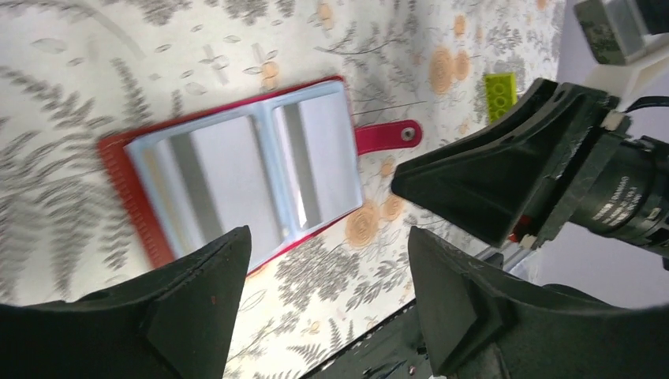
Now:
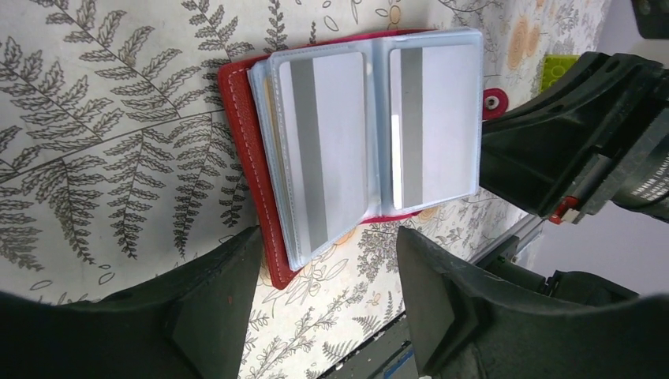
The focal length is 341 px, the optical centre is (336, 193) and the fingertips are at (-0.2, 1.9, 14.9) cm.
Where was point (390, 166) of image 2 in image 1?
[292, 200]
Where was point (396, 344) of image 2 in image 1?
[355, 371]
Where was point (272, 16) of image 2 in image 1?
[126, 93]
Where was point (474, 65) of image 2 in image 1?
[341, 110]
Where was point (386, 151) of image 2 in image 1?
[286, 189]
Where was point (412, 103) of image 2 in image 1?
[298, 146]
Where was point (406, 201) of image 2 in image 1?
[309, 223]
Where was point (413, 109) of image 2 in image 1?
[300, 151]
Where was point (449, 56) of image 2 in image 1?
[321, 105]
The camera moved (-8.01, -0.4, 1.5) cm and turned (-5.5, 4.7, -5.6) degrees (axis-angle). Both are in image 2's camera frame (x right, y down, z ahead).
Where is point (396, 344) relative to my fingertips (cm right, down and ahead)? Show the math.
Same point in image 1: (355, 371)
Lens distortion: small
Corrected for the turn = (355, 371) rotated by (5.5, -4.7, 5.6) degrees = (312, 331)
Parallax in x = 312 - 396 = -84 px
Pixels from centre = 312 - 336 = -24 px
Depth = (focal length · move right - pixels from centre · move ahead) / parallax = (341 · (-8.01) - (-24) · 1.5) / (-84) = (-2731.41 - (-36)) / (-84) = -2695.41 / (-84) = 32.1 cm
Right of the camera = (x - centre x) · depth / focal length = (396 - 336) · 32.1 / 341 = 5.6 cm
Down from the camera = (y - centre y) · depth / focal length = (344 - 193) · 32.1 / 341 = 14.2 cm
From the fingertips = (right, down, depth) - fingertips = (5.6, 14.2, 32.1) - (-0.2, 1.9, 14.9) = (5.8, 12.3, 17.2) cm
Between the fingers? no
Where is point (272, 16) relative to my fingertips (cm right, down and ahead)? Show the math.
Same point in image 1: (126, 93)
Lens distortion: small
Corrected for the turn = (126, 93) rotated by (5.5, -4.7, 5.6) degrees = (90, 26)
Parallax in x = 90 - 272 = -182 px
Pixels from centre = 90 - 336 = -246 px
Depth = (focal length · move right - pixels from centre · move ahead) / parallax = (341 · (-8.01) - (-246) · 1.5) / (-182) = (-2731.41 - (-369)) / (-182) = -2362.41 / (-182) = 13.0 cm
Right of the camera = (x - centre x) · depth / focal length = (272 - 336) · 13.0 / 341 = -2.4 cm
Down from the camera = (y - centre y) · depth / focal length = (16 - 193) · 13.0 / 341 = -6.7 cm
From the fingertips = (right, down, depth) - fingertips = (-2.4, -6.7, 13.0) - (-0.2, 1.9, 14.9) = (-2.2, -8.6, -1.9) cm
Between the fingers? no
